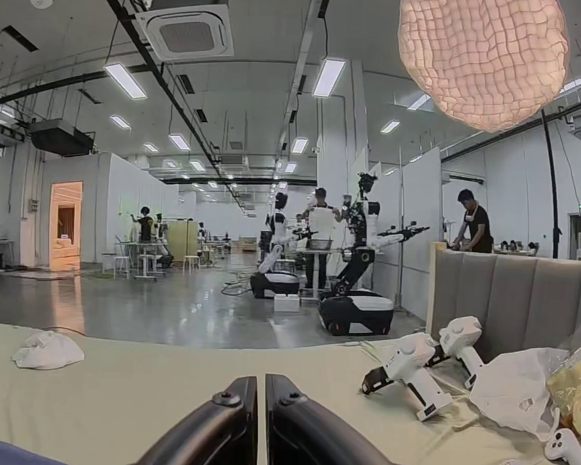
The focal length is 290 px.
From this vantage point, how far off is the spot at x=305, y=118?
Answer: 701.7 cm
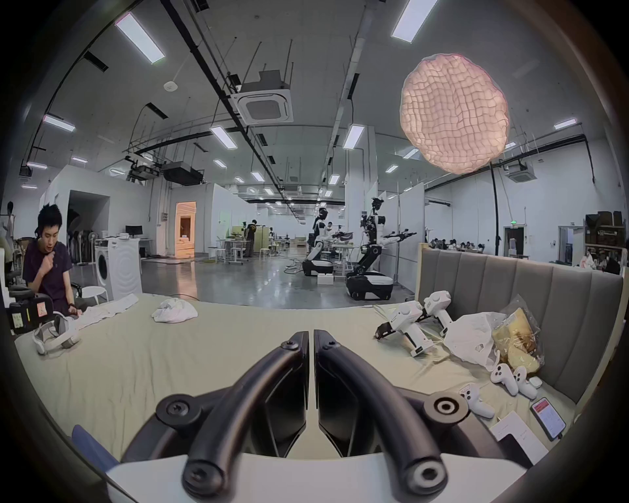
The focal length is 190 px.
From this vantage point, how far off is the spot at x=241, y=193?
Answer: 754.2 cm
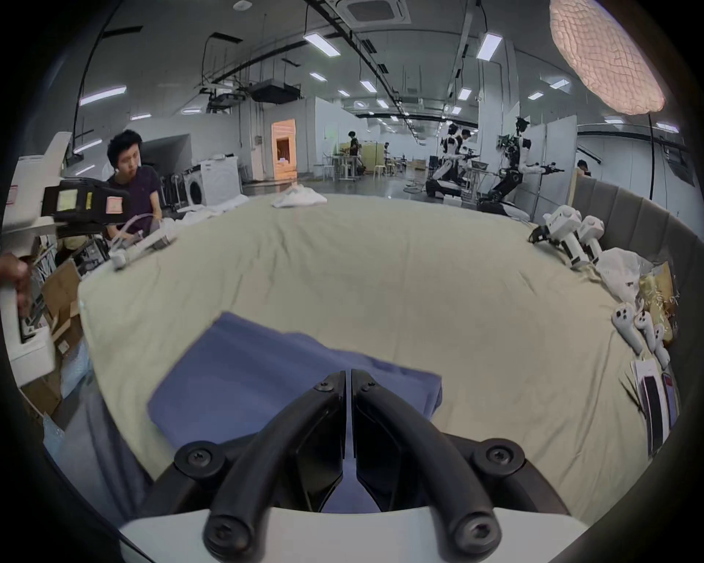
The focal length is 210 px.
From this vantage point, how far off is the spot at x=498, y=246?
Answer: 49.7 cm
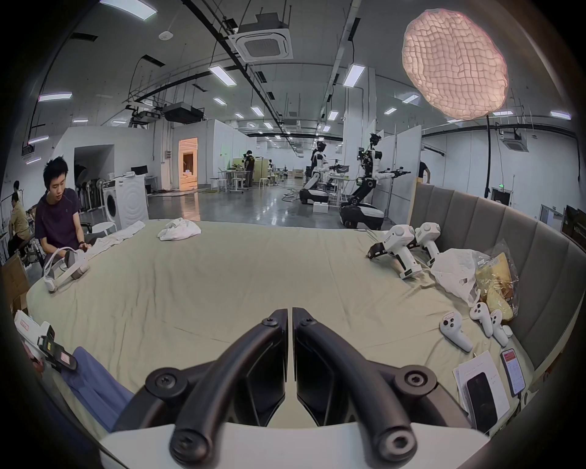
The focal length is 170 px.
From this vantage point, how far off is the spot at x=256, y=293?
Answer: 46.3 cm
